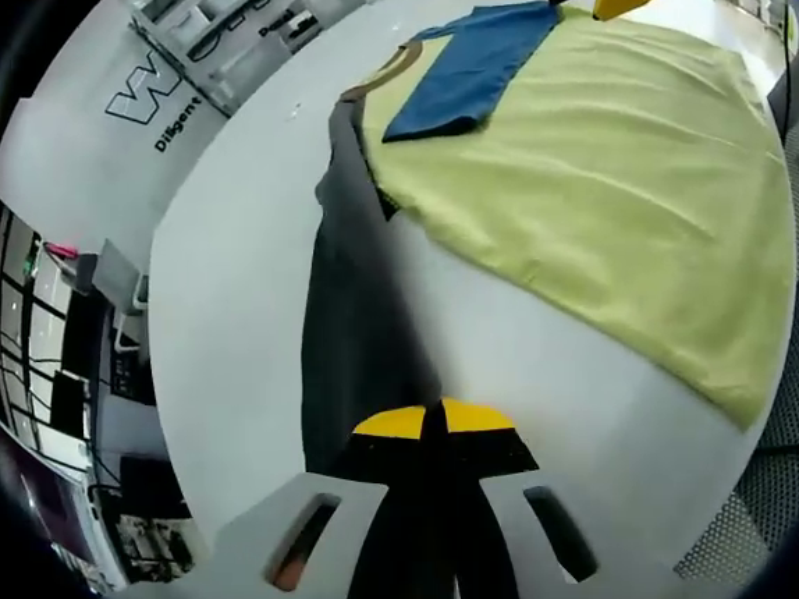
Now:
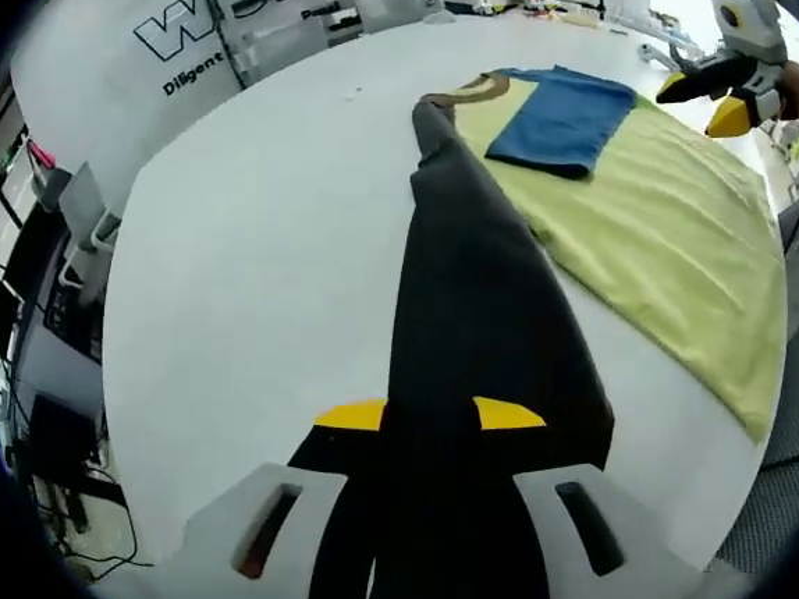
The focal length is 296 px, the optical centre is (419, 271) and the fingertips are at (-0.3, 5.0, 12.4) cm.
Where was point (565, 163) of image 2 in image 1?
[453, 119]
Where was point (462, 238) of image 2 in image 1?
[334, 241]
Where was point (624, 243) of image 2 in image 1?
[522, 189]
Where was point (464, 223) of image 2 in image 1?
[333, 225]
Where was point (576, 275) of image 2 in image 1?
[450, 245]
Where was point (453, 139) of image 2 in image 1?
[338, 141]
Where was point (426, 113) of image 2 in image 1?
[333, 115]
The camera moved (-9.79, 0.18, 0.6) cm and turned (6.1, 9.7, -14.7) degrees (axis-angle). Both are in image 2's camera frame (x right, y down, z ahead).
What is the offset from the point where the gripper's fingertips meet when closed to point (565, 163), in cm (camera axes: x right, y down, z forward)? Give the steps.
Same point in image 1: (453, 119)
Lens distortion: too large to triangulate
Depth by eye ~ 19.4 cm
Right of the camera ~ 11.1 cm
Down from the camera ~ -8.1 cm
Offset = (right, down, depth) - fingertips = (11.1, -8.1, 19.4) - (-0.3, 5.0, 12.4) = (11.4, -13.1, 7.0) cm
Between the fingers? no
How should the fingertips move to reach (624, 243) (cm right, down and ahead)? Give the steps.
Same point in image 1: (522, 189)
Lens distortion: too large to triangulate
Depth by eye ~ 15.8 cm
Right of the camera ~ 13.3 cm
Down from the camera ~ -1.8 cm
Offset = (right, down, depth) - fingertips = (13.3, -1.8, 15.8) - (-0.3, 5.0, 12.4) = (13.6, -6.8, 3.4) cm
Between the fingers? no
